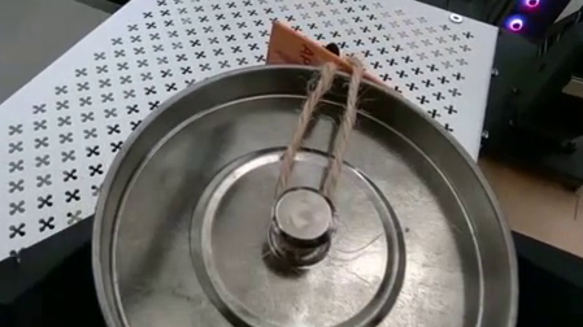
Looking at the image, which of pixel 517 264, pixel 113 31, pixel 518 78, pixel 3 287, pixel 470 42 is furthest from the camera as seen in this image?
pixel 518 78

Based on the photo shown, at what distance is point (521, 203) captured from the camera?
41.5cm

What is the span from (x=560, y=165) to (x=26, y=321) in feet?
1.53

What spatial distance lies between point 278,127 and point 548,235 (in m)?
0.39

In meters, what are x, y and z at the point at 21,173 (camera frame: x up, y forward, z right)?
(-0.004, 0.175, -0.120)

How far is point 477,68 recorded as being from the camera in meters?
0.27

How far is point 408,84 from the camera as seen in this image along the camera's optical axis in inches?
10.04

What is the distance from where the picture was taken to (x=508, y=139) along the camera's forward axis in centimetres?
43.3

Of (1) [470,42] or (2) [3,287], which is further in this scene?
(1) [470,42]

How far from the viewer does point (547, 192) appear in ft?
1.41

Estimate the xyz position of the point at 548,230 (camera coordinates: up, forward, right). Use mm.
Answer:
(-59, 401, 228)

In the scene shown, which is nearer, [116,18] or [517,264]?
[517,264]

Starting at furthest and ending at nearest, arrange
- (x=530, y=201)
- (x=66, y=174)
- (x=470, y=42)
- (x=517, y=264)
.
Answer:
1. (x=530, y=201)
2. (x=470, y=42)
3. (x=66, y=174)
4. (x=517, y=264)

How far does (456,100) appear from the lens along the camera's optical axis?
251 mm

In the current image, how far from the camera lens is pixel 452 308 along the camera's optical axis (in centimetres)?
8.2

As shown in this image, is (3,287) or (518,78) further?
(518,78)

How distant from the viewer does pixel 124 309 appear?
70 mm

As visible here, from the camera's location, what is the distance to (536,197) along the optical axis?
1.383ft

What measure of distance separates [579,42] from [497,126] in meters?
0.23

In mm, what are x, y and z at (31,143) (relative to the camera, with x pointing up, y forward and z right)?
(9, 185, -122)

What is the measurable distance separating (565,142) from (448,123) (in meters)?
0.27

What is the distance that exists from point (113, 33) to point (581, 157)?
434 mm

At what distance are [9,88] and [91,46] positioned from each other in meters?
1.54
